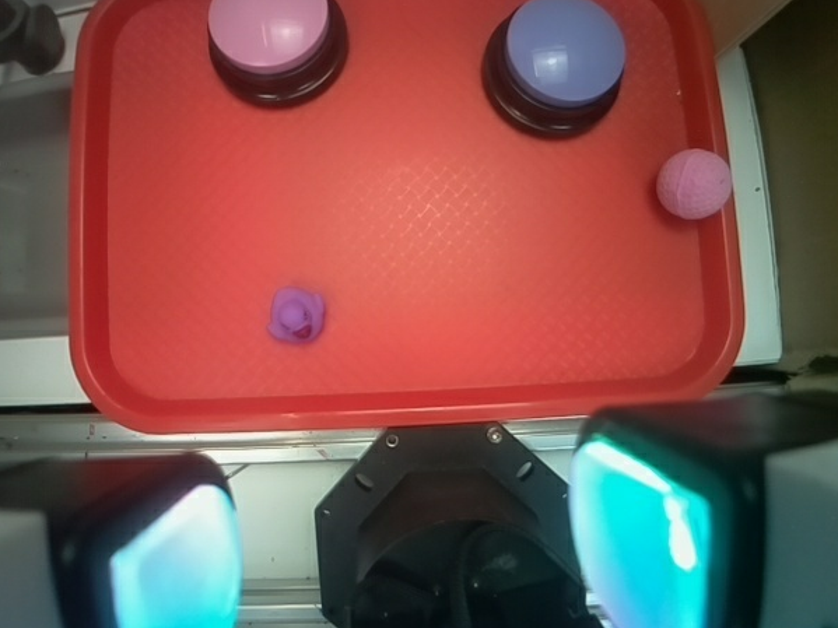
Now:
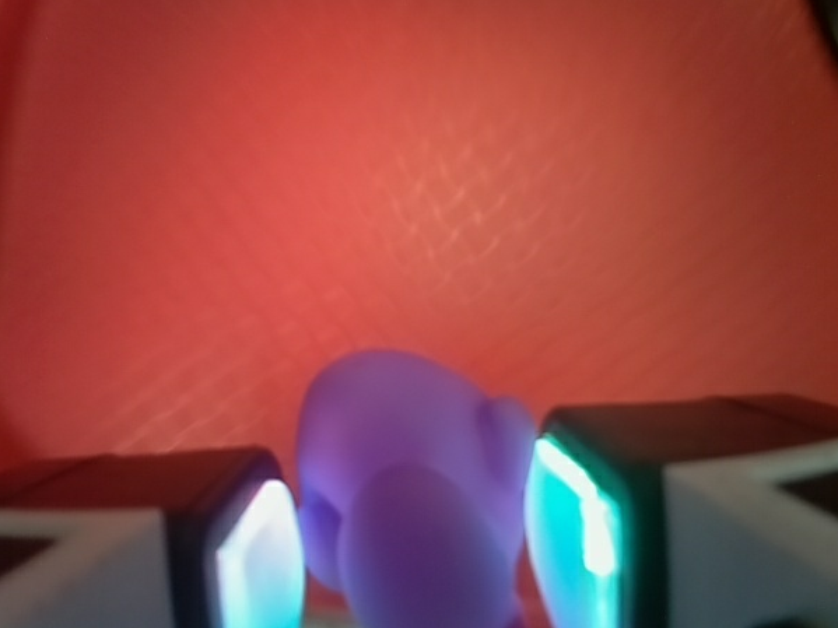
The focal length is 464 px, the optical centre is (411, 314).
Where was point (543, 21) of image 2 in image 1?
[340, 144]
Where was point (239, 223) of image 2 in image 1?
[220, 263]
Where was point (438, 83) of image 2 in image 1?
[297, 183]
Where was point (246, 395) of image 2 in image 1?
[237, 341]
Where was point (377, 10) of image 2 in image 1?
[263, 156]
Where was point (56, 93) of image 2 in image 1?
[123, 219]
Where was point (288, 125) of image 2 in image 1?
[234, 215]
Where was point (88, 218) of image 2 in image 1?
[150, 275]
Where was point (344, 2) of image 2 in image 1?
[248, 155]
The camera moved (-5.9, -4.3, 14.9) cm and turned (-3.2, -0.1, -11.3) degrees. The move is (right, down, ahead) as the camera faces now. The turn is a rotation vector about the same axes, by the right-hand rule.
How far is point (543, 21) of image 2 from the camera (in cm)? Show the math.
In image 1: (340, 144)
Lens distortion: too large to triangulate
Depth ≈ 12.8 cm
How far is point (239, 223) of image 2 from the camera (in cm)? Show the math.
In image 1: (220, 263)
Lens distortion: small
With the camera's turn undone = (220, 263) rotated by (3.2, 0.1, 11.3) degrees = (235, 200)
Shift in y = 200 − 223 = -23 px
Pixels from centre = 200 − 314 = -114 px
Depth = (focal length × move down − pixels from centre × move ahead) / shift = (464 × (-4.3) − (-114) × 14.9) / (-23) = (-1995.2 − (-1698.6)) / (-23) = -296.6 / (-23) = 12.9 cm
